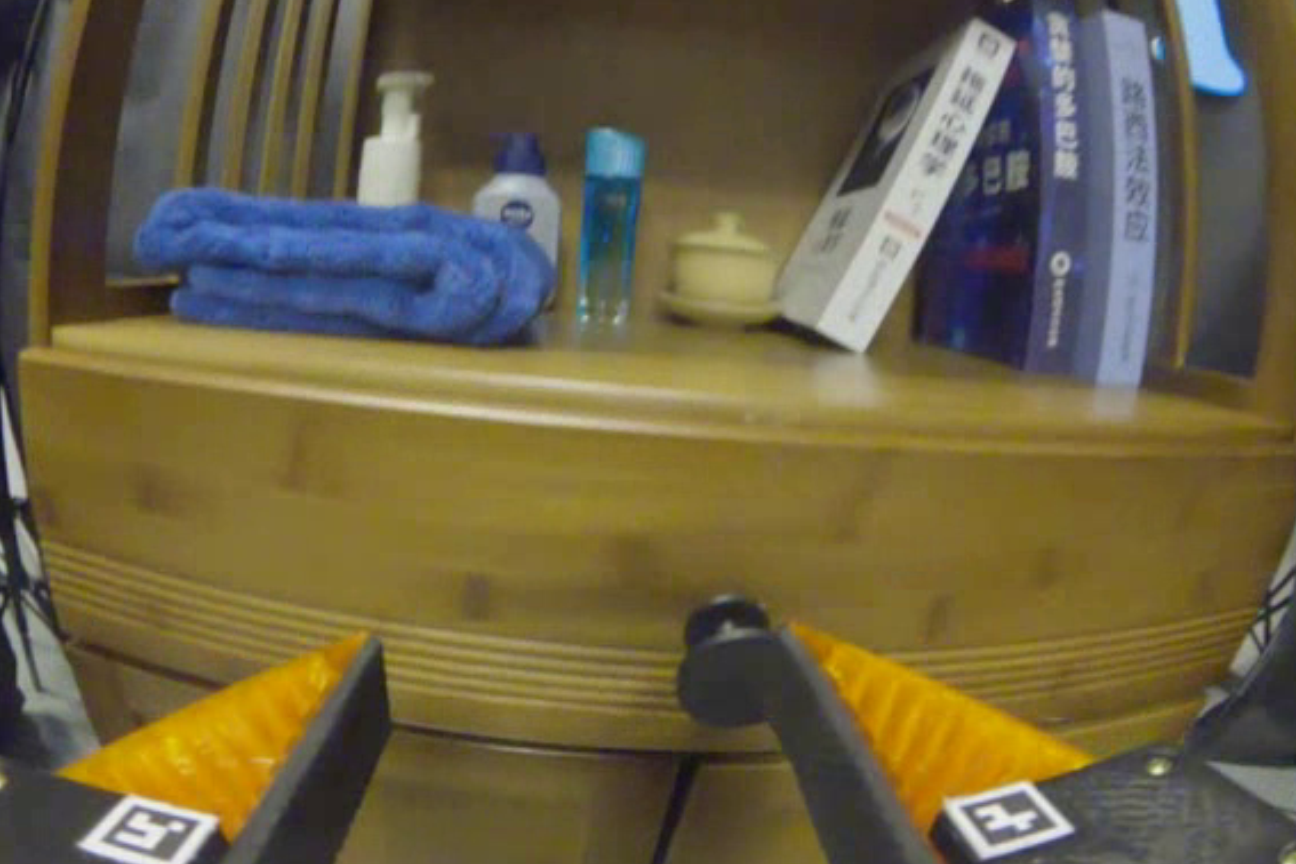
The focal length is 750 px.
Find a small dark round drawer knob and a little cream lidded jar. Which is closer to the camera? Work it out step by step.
Small dark round drawer knob: pixel (723, 618), depth ≈ 19.6 cm
Little cream lidded jar: pixel (728, 261), depth ≈ 47.0 cm
Depths: 19.6 < 47.0
Closer: small dark round drawer knob
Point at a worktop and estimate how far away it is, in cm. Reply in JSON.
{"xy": [675, 385], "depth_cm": 24.3}
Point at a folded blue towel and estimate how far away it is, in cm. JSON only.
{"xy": [348, 268], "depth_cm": 28.0}
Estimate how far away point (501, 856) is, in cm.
23.8
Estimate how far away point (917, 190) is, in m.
0.408
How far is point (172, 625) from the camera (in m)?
0.232
